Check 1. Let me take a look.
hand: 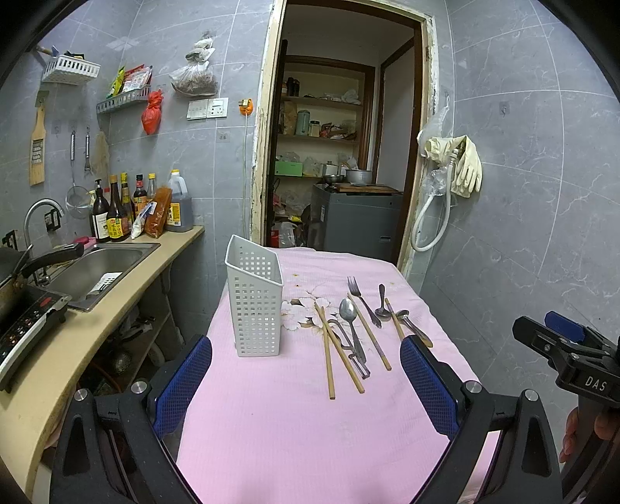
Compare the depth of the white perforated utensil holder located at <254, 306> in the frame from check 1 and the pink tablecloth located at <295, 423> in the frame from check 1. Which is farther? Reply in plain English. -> The white perforated utensil holder, by depth.
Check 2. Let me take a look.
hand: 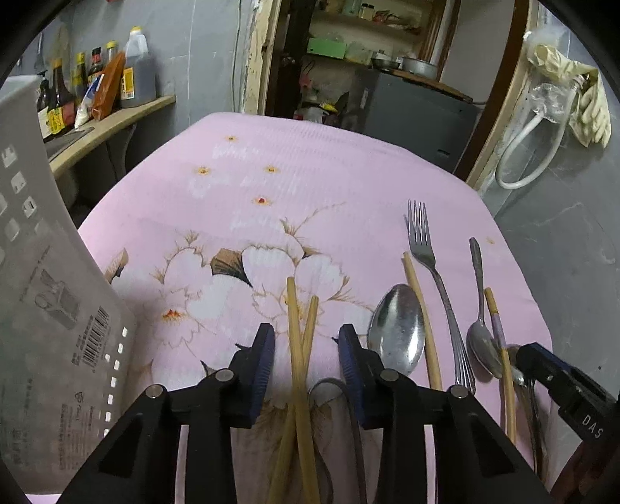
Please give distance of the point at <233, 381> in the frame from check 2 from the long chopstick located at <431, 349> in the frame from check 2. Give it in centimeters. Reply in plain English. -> Roughly 12.0 centimetres in a straight line.
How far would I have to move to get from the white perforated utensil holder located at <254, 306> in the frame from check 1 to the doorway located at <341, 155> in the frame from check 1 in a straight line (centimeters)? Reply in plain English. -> That's roughly 205.3 centimetres.
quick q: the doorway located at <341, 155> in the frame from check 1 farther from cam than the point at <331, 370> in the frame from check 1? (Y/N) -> Y.
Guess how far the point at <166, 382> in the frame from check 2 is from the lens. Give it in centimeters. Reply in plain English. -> It's roughly 9.8 centimetres from the lens.
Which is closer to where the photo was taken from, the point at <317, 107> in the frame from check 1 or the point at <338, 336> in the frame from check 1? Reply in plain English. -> The point at <338, 336> in the frame from check 1 is closer to the camera.
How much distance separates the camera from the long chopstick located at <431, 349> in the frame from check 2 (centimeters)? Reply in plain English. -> Depth: 13.1 centimetres.
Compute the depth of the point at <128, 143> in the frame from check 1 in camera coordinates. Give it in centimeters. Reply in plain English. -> It's 72.4 centimetres away.
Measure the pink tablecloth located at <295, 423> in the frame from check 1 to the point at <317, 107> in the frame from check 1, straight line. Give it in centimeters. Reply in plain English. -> The distance is about 234.6 centimetres.
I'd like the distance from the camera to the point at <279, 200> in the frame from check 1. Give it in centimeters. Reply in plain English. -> The depth is 204.1 centimetres.
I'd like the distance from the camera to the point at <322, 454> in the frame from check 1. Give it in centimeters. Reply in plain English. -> I'd say 22.1 centimetres.
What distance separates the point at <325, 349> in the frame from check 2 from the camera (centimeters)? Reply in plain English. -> 12.5 centimetres, roughly.
